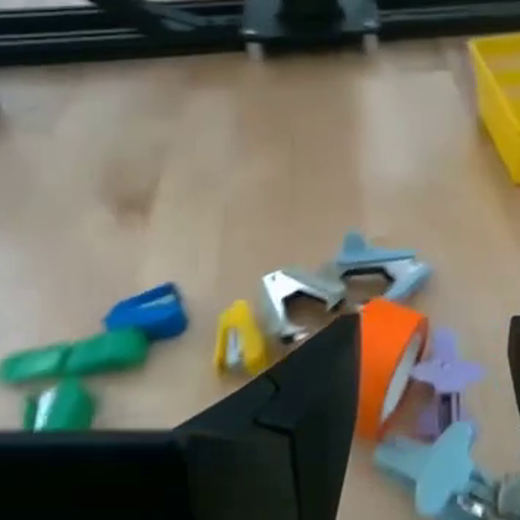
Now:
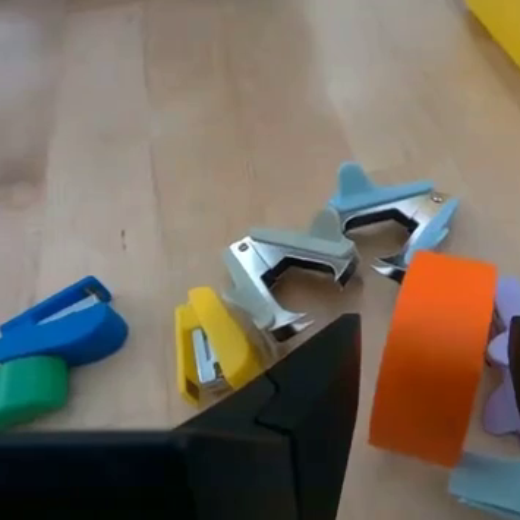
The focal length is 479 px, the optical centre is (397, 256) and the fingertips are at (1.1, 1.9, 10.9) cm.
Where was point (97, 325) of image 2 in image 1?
[171, 315]
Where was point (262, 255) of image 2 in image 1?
[284, 285]
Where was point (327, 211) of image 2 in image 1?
[331, 262]
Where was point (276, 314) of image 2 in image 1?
[284, 325]
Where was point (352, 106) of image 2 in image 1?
[379, 183]
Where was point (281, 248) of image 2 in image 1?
[298, 282]
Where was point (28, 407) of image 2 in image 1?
[121, 361]
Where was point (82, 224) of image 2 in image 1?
[171, 245]
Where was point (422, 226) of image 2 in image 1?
[396, 282]
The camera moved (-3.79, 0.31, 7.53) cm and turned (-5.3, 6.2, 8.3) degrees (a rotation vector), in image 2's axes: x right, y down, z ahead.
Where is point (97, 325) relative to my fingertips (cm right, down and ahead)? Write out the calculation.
Same point in image 1: (171, 315)
Lens distortion: small
With the camera's turn undone = (171, 315) rotated by (5.3, -6.2, -8.3) degrees = (115, 310)
Disparity in x = 115 − 97 = 18 px
Pixels from centre = 115 − 397 = -282 px
Depth = (focal length × move right − pixels from centre × move ahead) ÷ disparity = (479 × (-3.79) − (-282) × 7.53) ÷ 18 = (-1815.41 − (-2123.46)) ÷ 18 = 308.05 ÷ 18 = 17.1 cm
Right of the camera = (x − centre x) × depth ÷ focal length = (97 − 397) × 17.1 ÷ 479 = -10.7 cm
Down from the camera = (y − centre y) × depth ÷ focal length = (325 − 256) × 17.1 ÷ 479 = 2.5 cm
From the fingertips = (right, down, depth) − fingertips = (-10.7, 2.5, 17.1) − (1.1, 1.9, 10.9) = (-11.8, 0.6, 6.2) cm
Between the fingers? no
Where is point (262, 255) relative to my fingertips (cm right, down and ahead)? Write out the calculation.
Same point in image 1: (284, 285)
Lens distortion: small
With the camera's turn undone = (284, 285) rotated by (5.3, -6.2, -8.3) degrees = (231, 261)
Disparity in x = 231 − 262 = -31 px
Pixels from centre = 231 − 397 = -166 px
Depth = (focal length × move right − pixels from centre × move ahead) ÷ disparity = (479 × (-3.79) − (-166) × 7.53) ÷ (-31) = (-1815.41 − (-1249.98)) ÷ (-31) = -565.43 ÷ (-31) = 18.2 cm
Right of the camera = (x − centre x) × depth ÷ focal length = (262 − 397) × 18.2 ÷ 479 = -5.1 cm
Down from the camera = (y − centre y) × depth ÷ focal length = (255 − 256) × 18.2 ÷ 479 = 0.0 cm
From the fingertips = (right, down, depth) − fingertips = (-5.1, 0.0, 18.2) − (1.1, 1.9, 10.9) = (-6.2, -1.9, 7.3) cm
Between the fingers? no
